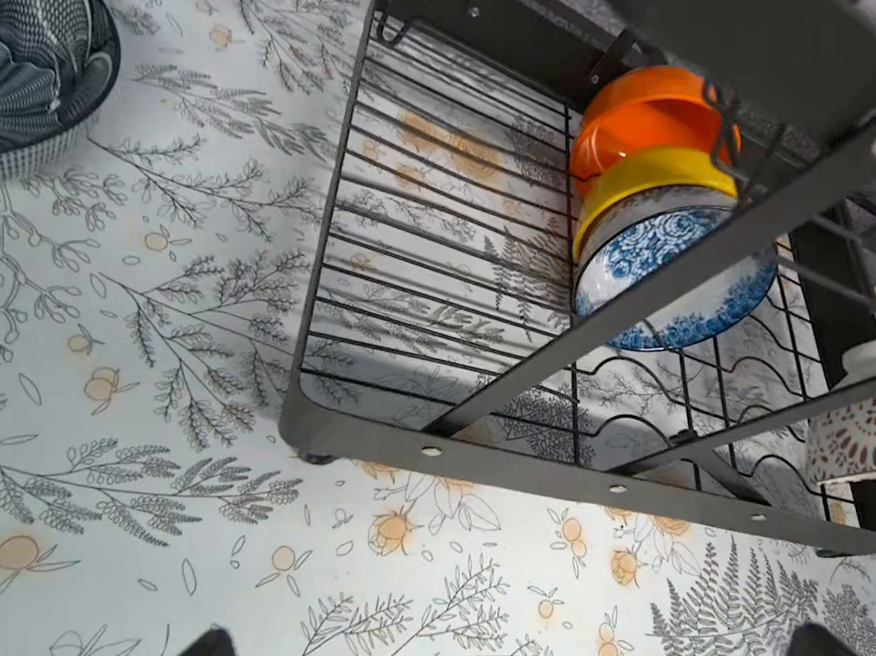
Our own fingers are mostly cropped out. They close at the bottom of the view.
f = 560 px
How far does the arm still need to advance before the fingertips are even with the yellow bowl at column 660, row 165? Use a full sentence. Only counting the approach direction, the yellow bowl at column 660, row 165 is forward of the fingertip plane by 10.0 inches.
Should you shift left or right to be lined up with the blue-and-white floral bowl at column 660, row 221? Use a full sentence. Measured against the claw, the blue-and-white floral bowl at column 660, row 221 lies right.
The blue-and-white floral bowl at column 660, row 221: still ahead of the fingertips after they advance 10 inches in the direction they face? no
